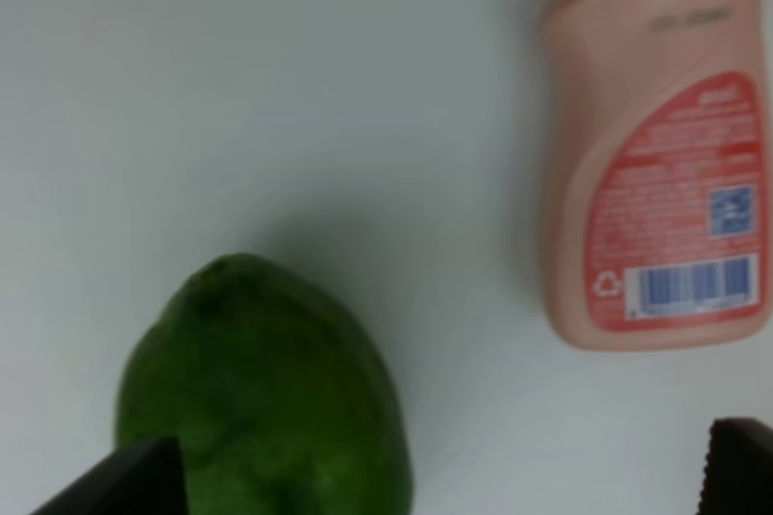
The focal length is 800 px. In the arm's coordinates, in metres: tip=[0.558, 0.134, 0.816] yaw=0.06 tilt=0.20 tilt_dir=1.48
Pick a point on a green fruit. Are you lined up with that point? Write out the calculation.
Green fruit: at (257, 371)
Spot straight below the gripper: (431, 298)
Gap right in the image ~ -0.036 m
Gap up in the image ~ 0.000 m
Image right, in the arm's axes = (cos(yaw), sin(yaw)) = (cos(0.06), sin(0.06)) = (0.998, 0.060)
Image up, in the arm's axes = (-sin(yaw), cos(yaw)) = (-0.060, 0.998)
Move = gap right * image right + gap up * image up = -0.036 * (0.998, 0.060) + 0.000 * (-0.060, 0.998) = (-0.036, -0.002) m
New position = tip + move = (0.558, 0.134) + (-0.036, -0.002) = (0.522, 0.132) m
Distance to move = sqrt((-0.036)**2 + (-0.002)**2) = 0.036 m
Lined up (within 0.02 m)? 0.036 >= 0.02, so no
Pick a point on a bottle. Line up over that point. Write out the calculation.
Bottle: at (662, 250)
Spot straight below the gripper: (431, 298)
Gap right in the image ~ 0.050 m
Gap up in the image ~ 0.018 m
Image right, in the arm's axes = (cos(yaw), sin(yaw)) = (cos(0.06), sin(0.06)) = (0.998, 0.060)
Image up, in the arm's axes = (-sin(yaw), cos(yaw)) = (-0.060, 0.998)
Move = gap right * image right + gap up * image up = 0.050 * (0.998, 0.060) + 0.018 * (-0.060, 0.998) = (0.049, 0.021) m
New position = tip + move = (0.558, 0.134) + (0.049, 0.021) = (0.607, 0.155) m
Distance to move = sqrt(0.049**2 + 0.021**2) = 0.053 m
Lined up before the move (within 0.02 m)? 0.053 >= 0.02, so no
